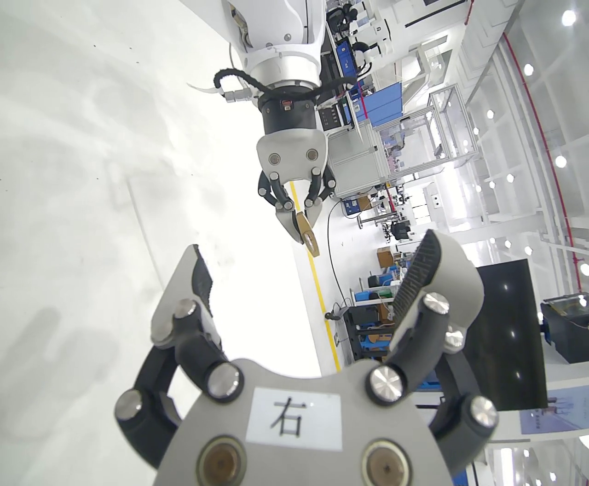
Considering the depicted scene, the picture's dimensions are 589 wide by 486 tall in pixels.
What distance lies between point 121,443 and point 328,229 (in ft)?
9.991

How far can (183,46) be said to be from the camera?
0.416 m

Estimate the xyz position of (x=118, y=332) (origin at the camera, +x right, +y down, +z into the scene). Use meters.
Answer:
(-0.210, 0.117, 0.238)

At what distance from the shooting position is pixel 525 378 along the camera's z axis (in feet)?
5.471

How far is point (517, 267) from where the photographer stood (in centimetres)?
173.7

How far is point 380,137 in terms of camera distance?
10.477 ft

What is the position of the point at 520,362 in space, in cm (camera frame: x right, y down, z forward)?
(190.9, 112.0, 169.6)

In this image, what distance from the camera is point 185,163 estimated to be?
1.202 feet

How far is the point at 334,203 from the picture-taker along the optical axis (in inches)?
148.56

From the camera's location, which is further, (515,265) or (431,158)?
(431,158)

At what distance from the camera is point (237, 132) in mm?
509

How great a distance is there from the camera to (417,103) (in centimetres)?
672.5

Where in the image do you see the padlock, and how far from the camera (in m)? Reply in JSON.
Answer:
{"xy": [309, 237], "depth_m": 0.232}

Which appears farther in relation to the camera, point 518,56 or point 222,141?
point 518,56

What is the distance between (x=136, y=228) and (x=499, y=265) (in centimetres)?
248.4

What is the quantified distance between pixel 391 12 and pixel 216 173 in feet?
22.058

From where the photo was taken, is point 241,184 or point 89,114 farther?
point 241,184
